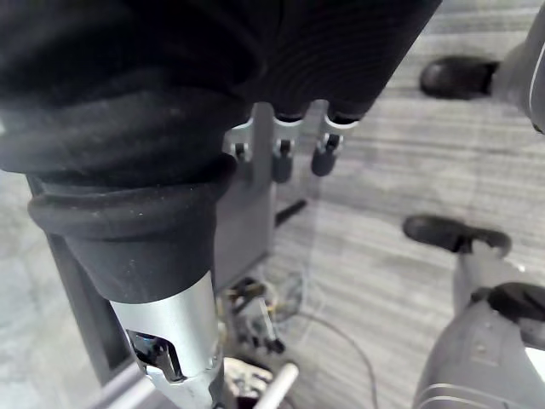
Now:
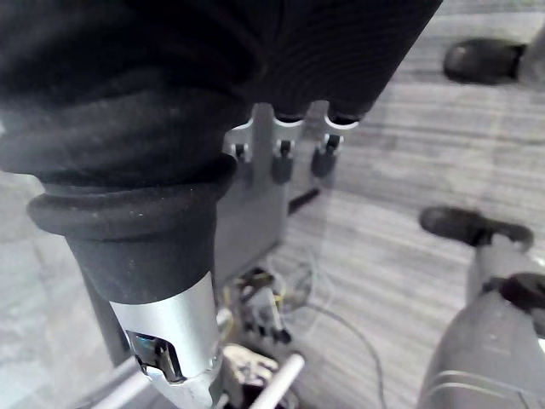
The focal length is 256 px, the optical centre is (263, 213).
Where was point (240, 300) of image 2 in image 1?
[233, 311]
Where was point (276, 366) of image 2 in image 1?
[270, 377]
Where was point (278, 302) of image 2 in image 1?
[270, 311]
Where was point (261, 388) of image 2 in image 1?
[256, 399]
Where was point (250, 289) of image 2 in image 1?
[242, 300]
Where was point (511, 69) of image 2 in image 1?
[484, 85]
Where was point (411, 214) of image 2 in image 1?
[395, 222]
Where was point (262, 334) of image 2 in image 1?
[256, 345]
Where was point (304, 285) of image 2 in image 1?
[295, 294]
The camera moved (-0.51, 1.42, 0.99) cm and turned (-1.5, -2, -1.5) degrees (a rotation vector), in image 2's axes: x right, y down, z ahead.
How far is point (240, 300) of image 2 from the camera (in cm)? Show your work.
Match in image 1: (233, 311)
Lens distortion: small
With the camera's turn undone = (233, 311) rotated by (1.5, 2, 1.5) degrees = (240, 302)
Disparity in y = 302 - 300 = 2 px, too small to triangulate
Depth by eye ≈ 105.0 cm
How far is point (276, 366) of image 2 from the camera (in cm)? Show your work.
Match in image 1: (270, 377)
Lens distortion: small
With the camera's turn undone = (270, 377) rotated by (1.5, 2, 1.5) degrees = (275, 368)
Disparity in y = 368 - 366 = 2 px, too small to triangulate
Depth by eye ≈ 105.3 cm
